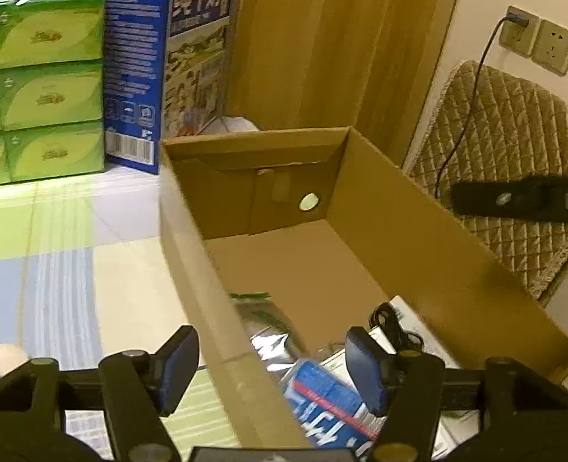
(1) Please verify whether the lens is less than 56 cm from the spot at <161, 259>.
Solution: yes
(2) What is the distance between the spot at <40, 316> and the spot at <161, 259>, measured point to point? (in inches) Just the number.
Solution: 5.5
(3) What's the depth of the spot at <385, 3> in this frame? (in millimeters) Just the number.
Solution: 695
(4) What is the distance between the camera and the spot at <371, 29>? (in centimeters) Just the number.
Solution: 72.3
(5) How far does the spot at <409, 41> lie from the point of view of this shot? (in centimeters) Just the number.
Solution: 78.3
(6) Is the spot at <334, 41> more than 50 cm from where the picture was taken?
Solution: yes
